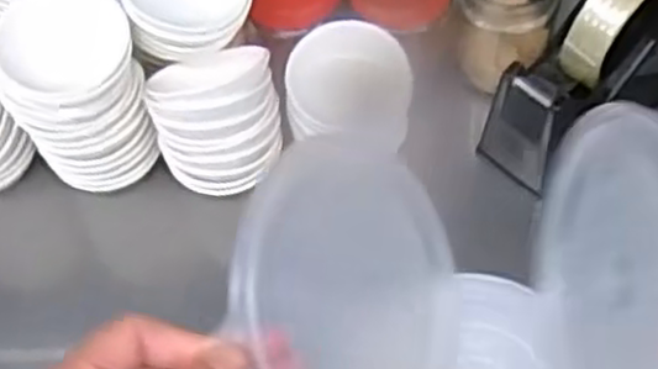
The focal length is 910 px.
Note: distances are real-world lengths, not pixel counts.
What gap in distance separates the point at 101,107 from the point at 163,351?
241 mm

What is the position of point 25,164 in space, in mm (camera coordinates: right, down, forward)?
(-191, -12, 584)

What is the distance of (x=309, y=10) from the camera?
568 millimetres

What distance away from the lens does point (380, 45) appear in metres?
0.549

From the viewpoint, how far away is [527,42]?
593mm

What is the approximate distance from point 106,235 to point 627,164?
373 mm

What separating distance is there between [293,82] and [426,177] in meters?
0.148

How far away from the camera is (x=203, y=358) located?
325 mm

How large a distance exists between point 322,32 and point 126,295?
22.2 centimetres

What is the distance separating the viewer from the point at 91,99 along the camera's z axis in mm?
522

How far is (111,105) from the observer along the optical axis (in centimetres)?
53.0

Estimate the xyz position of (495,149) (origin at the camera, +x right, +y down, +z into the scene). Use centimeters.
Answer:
(10.6, -2.2, 57.5)

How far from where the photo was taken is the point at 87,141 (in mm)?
546

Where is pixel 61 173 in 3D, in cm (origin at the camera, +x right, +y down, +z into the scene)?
(-16.8, -0.7, 58.2)

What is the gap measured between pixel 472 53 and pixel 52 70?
259mm

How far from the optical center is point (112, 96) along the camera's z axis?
0.530 m

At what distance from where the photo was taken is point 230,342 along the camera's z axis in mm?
327
